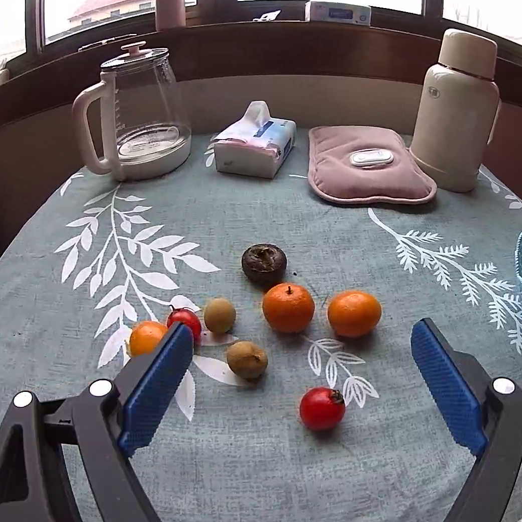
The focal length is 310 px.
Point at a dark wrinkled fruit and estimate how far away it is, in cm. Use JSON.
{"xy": [264, 262], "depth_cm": 27.4}
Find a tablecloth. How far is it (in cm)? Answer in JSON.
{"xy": [255, 485], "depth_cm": 14.2}
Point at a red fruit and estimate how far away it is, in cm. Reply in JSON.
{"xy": [321, 407], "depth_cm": 17.0}
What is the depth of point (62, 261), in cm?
27.0
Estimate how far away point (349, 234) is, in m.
0.335
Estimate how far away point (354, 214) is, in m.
0.363
